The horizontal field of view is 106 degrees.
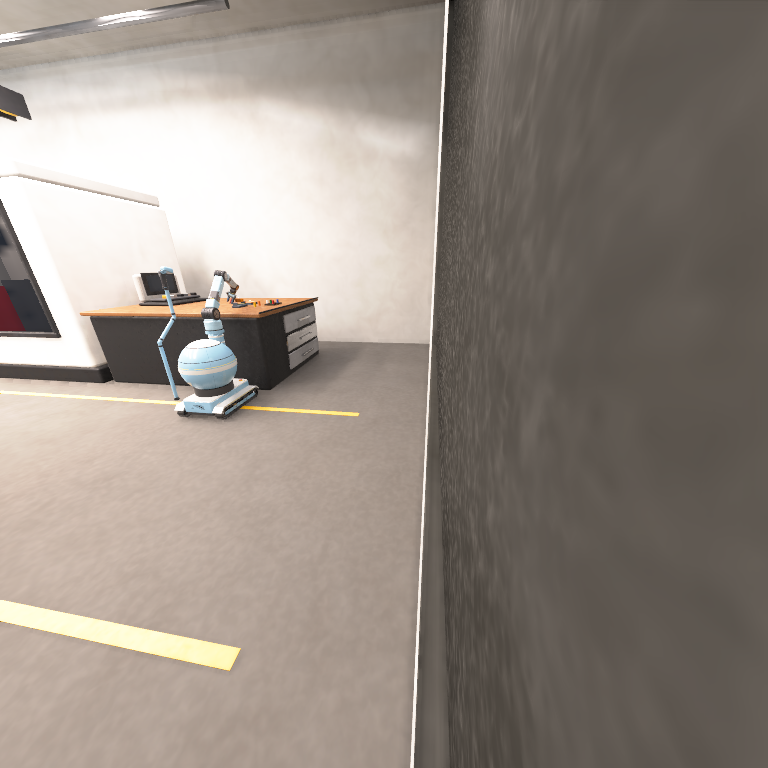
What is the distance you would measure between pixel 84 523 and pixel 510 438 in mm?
2549

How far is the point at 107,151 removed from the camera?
535.3 cm

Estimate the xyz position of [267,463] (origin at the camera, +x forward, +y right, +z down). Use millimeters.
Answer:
(2278, -925, 631)

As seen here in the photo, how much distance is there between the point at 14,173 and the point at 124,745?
513.7 cm

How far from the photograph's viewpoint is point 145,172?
538.5 centimetres

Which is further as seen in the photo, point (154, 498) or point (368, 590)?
point (154, 498)

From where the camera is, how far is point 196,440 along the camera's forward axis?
102.44 inches

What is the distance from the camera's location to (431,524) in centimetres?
171.6

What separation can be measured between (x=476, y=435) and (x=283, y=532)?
1.482 m

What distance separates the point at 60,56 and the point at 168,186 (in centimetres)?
233.1

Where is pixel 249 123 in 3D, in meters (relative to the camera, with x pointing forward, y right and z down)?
(4.835, -2.266, -4.388)

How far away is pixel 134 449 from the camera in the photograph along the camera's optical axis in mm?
2485

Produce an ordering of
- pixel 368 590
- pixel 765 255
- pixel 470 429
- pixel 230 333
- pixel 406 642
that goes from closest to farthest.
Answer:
pixel 765 255, pixel 470 429, pixel 406 642, pixel 368 590, pixel 230 333

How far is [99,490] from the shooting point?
2025 mm

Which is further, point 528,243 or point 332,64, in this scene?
point 332,64

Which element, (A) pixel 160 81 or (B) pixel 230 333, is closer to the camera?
(B) pixel 230 333

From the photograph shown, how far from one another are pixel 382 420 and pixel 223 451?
143.7 cm

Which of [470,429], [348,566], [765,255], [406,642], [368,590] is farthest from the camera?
[348,566]

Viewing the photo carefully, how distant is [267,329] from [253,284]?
3025 millimetres

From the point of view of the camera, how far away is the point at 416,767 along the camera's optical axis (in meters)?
0.883

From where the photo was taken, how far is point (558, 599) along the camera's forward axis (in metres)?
0.249

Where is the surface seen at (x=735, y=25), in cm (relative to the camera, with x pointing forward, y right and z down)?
(12.0, 14.7, -15.0)

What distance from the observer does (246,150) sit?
4.990m
